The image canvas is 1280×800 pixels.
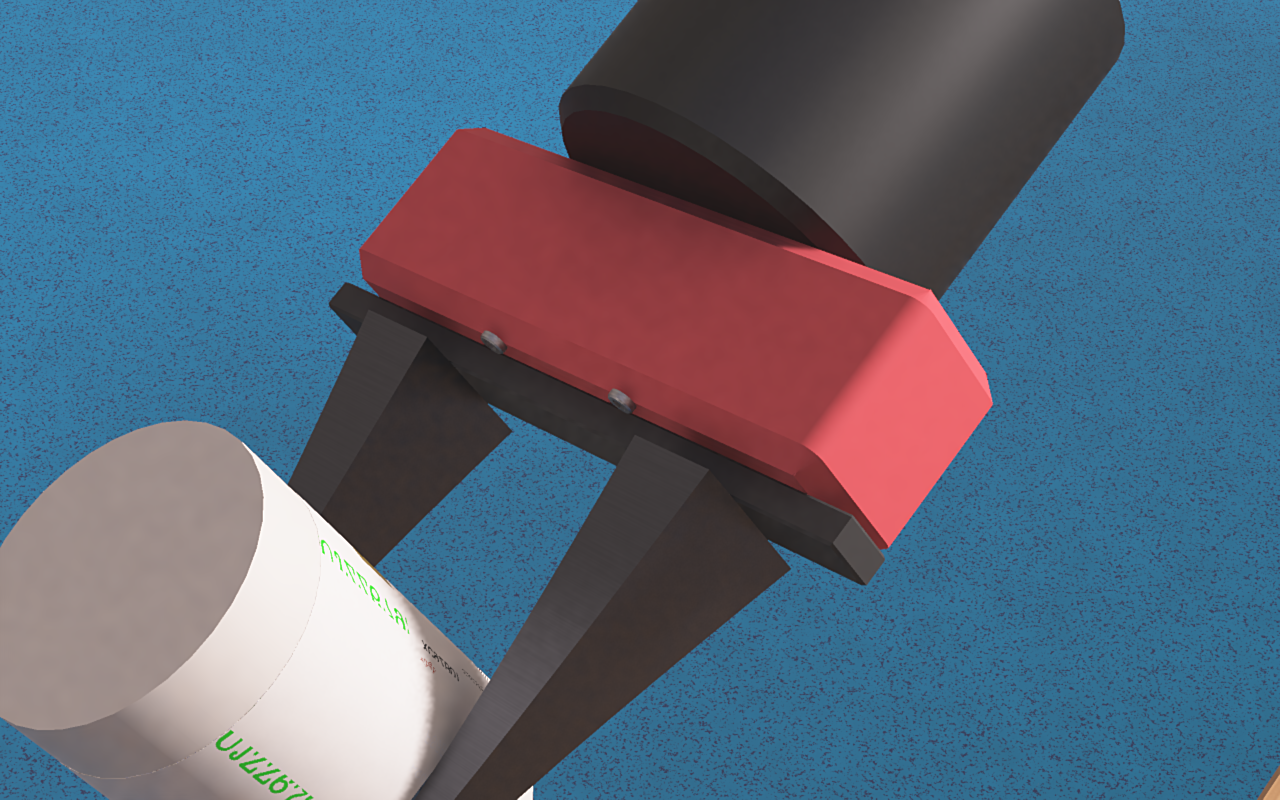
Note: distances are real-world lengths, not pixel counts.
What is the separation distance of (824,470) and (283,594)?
0.084 m

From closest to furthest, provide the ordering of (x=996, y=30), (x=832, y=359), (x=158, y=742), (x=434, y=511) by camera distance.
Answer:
(x=158, y=742), (x=832, y=359), (x=996, y=30), (x=434, y=511)

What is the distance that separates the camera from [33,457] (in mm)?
2390

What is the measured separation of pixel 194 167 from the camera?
9.220 feet

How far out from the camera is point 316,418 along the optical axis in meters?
2.460

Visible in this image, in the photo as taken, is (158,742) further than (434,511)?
No

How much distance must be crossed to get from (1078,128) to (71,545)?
2.673m

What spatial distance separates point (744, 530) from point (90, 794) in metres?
1.732

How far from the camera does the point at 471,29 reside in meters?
3.092

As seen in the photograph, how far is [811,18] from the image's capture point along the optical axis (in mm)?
418

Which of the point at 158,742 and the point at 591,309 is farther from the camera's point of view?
the point at 591,309

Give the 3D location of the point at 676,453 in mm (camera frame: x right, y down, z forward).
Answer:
(6, 9, 413)

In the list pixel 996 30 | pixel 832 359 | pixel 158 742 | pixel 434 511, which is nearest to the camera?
pixel 158 742

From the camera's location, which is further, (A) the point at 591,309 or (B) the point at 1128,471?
(B) the point at 1128,471

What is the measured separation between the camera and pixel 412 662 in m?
0.400

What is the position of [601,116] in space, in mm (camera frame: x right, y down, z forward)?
(-6, -48, 431)

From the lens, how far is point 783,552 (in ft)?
7.659

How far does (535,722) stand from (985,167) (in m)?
0.120

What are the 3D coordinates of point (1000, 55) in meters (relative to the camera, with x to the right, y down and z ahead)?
(0.060, -0.057, 0.426)

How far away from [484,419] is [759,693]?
174.5 centimetres

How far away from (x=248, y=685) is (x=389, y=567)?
1929mm

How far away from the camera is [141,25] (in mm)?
3059

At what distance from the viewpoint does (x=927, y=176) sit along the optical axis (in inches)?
16.61
